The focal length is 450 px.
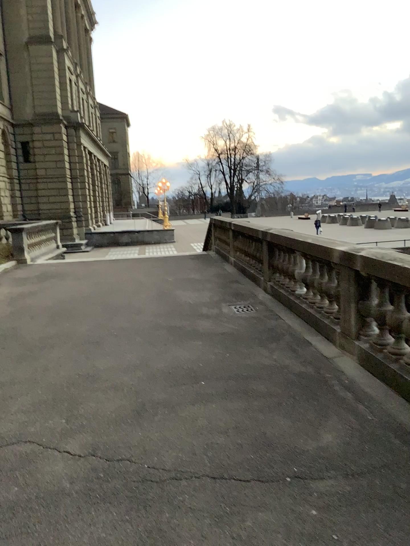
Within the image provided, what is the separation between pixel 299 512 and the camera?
7.60 feet

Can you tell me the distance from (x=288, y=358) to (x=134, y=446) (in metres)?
2.06

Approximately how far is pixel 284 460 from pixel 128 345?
2492mm

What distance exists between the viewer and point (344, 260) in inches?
171

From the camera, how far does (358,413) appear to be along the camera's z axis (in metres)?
3.36

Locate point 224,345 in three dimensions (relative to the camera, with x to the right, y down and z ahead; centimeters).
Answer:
(22, 84, 488)

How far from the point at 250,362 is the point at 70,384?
166cm

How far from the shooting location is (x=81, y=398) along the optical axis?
3.62 meters

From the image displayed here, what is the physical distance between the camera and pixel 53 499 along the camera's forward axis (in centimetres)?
240

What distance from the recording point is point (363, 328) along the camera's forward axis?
437 cm

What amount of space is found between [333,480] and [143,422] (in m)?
1.33

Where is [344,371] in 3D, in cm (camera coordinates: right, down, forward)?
(128, 96, 417)

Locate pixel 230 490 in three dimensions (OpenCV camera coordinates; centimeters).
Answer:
(14, 122, 248)

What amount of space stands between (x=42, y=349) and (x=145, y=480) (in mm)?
2630

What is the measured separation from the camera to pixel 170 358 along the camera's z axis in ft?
14.8

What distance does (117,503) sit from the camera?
2365 mm

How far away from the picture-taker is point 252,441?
9.76 ft
